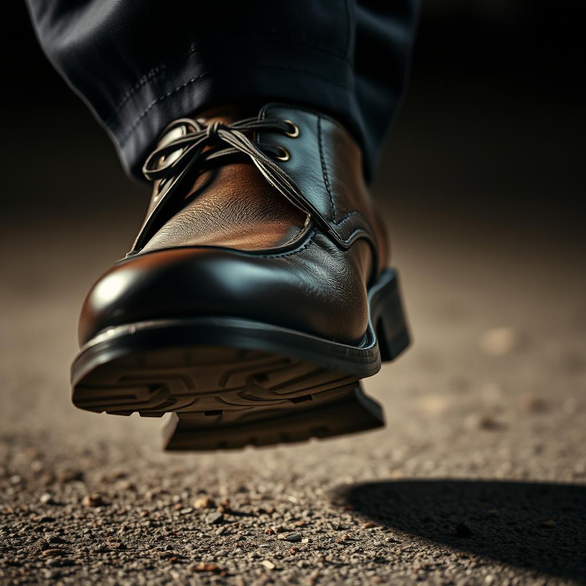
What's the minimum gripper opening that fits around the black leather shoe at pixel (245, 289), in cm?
Probably around 11 cm.
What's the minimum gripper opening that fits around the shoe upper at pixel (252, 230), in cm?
Probably around 11 cm.
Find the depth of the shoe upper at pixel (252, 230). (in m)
Maybe 0.39 m.
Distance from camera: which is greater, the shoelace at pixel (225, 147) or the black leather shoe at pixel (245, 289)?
It's the shoelace.
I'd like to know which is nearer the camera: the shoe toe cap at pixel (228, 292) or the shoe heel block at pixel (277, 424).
The nearer one is the shoe toe cap.
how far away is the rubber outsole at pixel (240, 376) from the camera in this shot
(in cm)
Roughly 35 cm.
